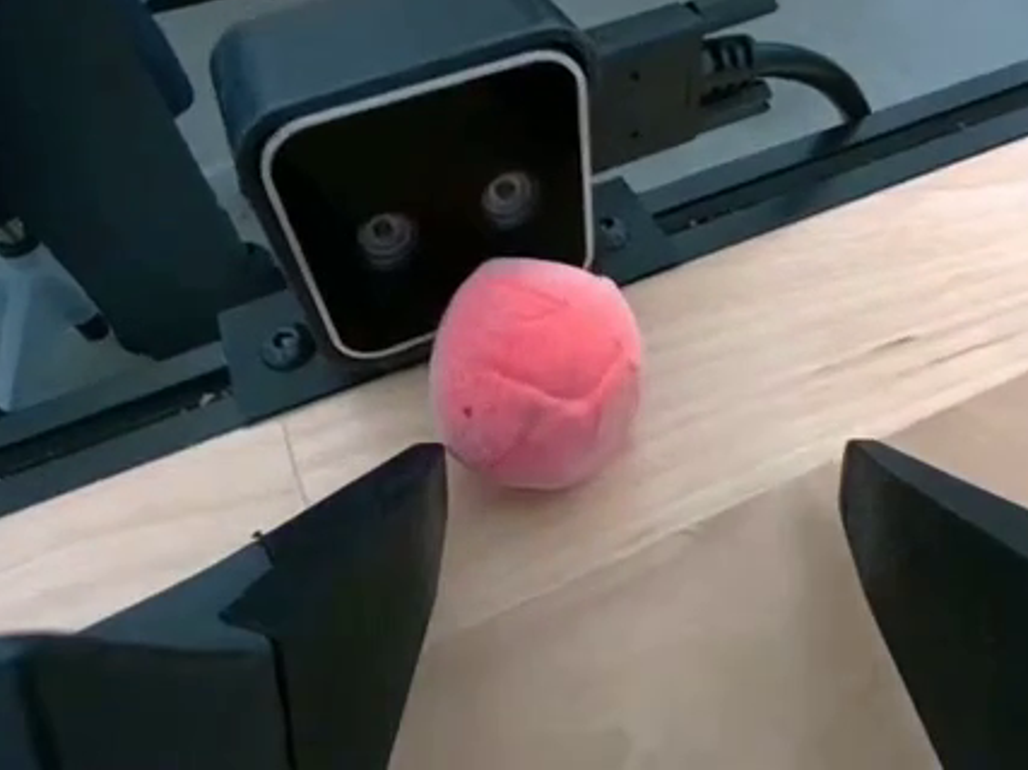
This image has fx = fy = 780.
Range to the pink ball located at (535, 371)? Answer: Estimated at 4.0 inches.
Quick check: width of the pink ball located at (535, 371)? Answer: Roughly 1.1 inches.
